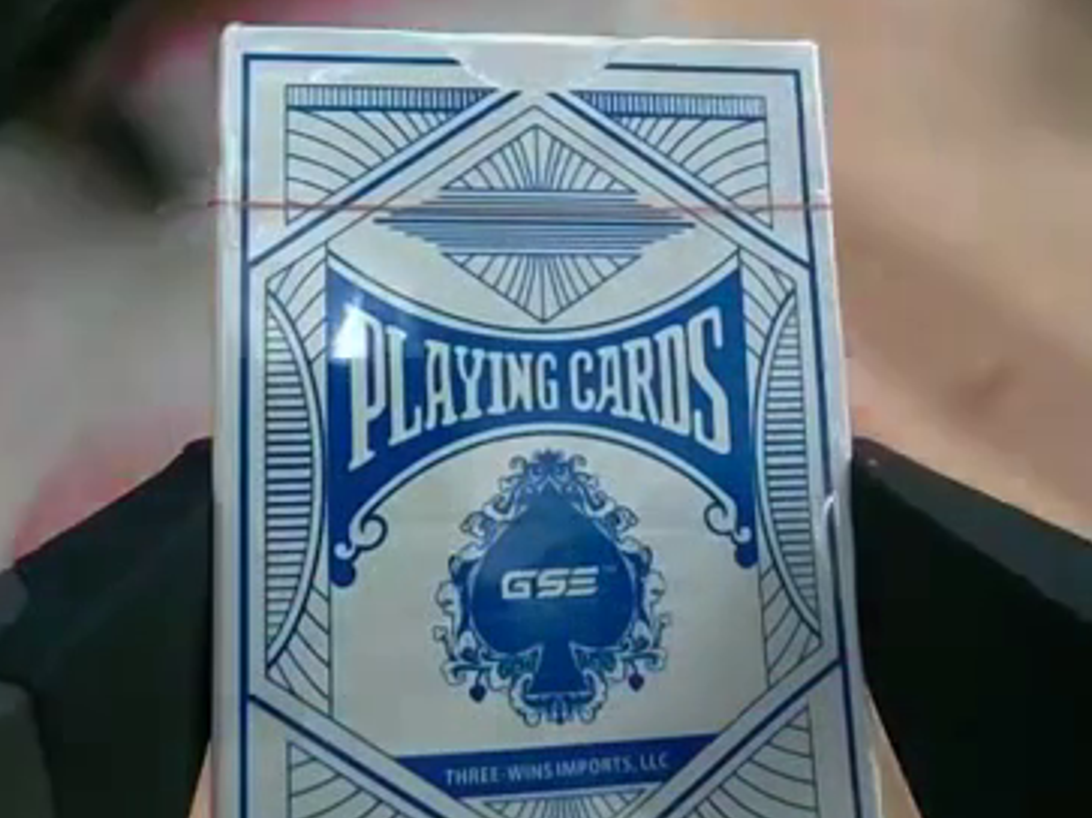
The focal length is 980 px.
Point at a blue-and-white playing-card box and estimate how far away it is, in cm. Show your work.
Location: (524, 416)
Opposite edges: (218, 445), (849, 445)
Span in pixels = 849 - 218 = 631 px
Physical span: about 6.1 cm
Depth = focal length * physical span / span in pixels = 980 * 6.1 / 631 = 9.5 cm
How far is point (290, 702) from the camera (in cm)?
8.6
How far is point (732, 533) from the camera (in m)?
0.093
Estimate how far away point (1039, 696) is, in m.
0.071
